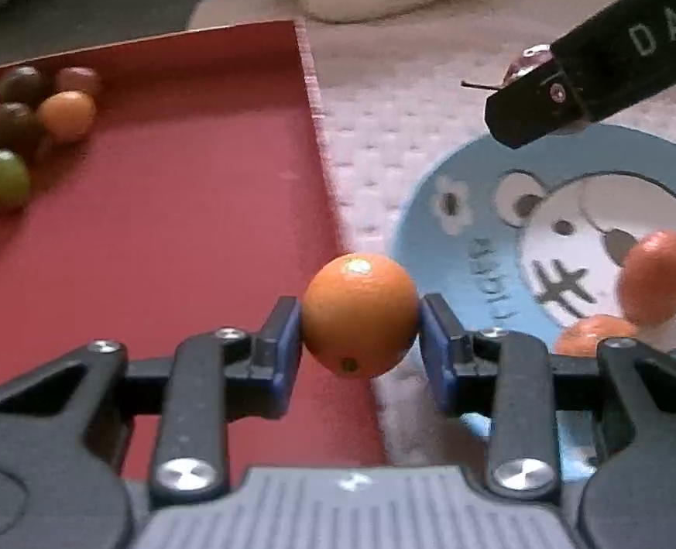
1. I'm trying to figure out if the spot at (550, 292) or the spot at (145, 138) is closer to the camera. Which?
The spot at (550, 292)
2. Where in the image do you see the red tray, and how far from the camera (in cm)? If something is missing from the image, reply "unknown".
(162, 228), 26.1 cm
